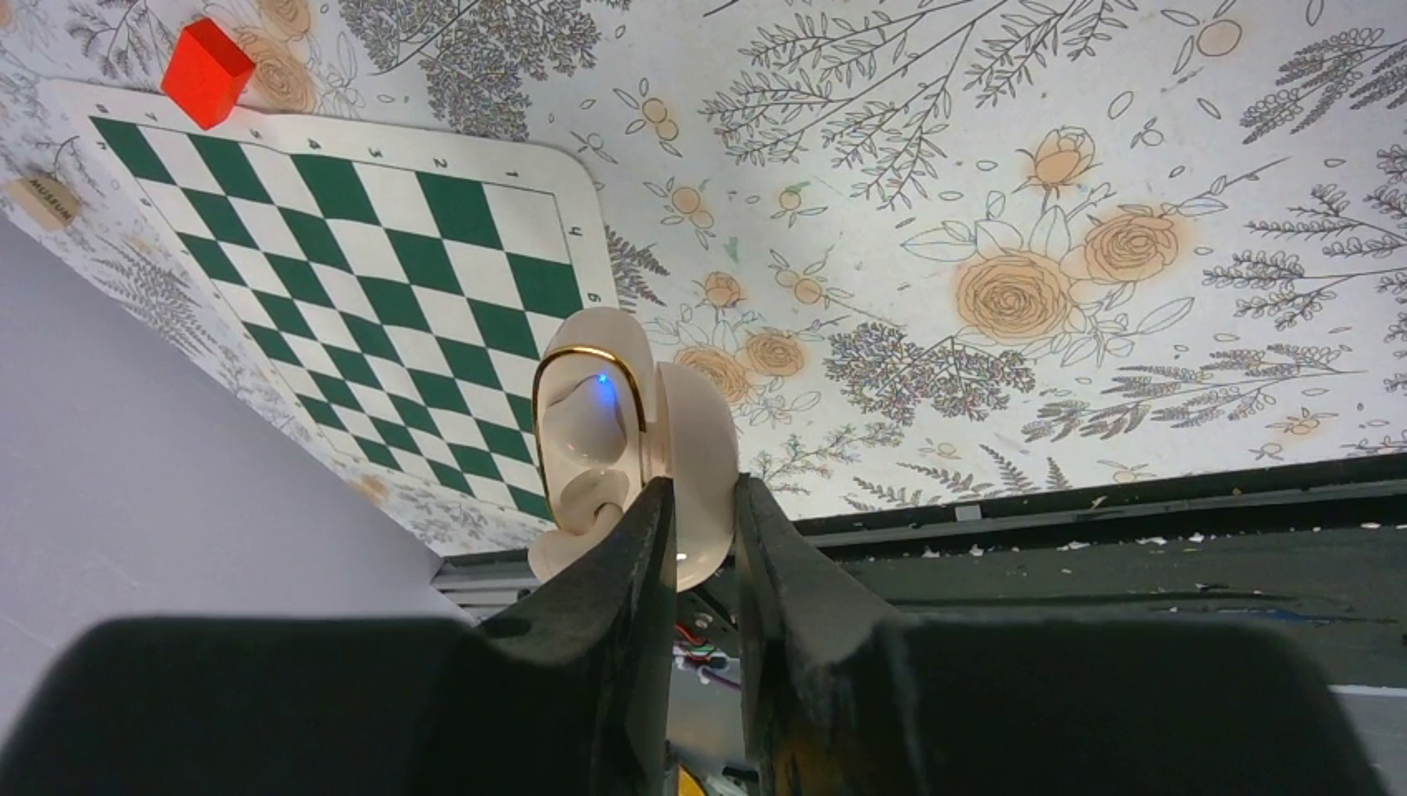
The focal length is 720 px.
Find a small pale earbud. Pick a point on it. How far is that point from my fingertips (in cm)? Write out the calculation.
Where the fingertips would meet: at (706, 494), depth ≈ 14.9 cm
Small pale earbud: at (583, 427), depth ≈ 14.1 cm
Forward = object depth − fingertip depth = 14.1 − 14.9 = -0.8 cm
Right of the fingertips ≈ -2.4 cm
Down from the fingertips ≈ -1.4 cm
Straight-line distance = √(forward² + right² + down²) = √((-0.8)² + (-2.4)² + (-1.4)²) = 2.9 cm
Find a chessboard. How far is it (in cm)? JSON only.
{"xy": [394, 247], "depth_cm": 37.3}
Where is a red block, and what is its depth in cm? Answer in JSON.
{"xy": [213, 67], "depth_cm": 30.8}
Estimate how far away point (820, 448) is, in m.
0.364
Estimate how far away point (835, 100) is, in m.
0.232
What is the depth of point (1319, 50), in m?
0.177
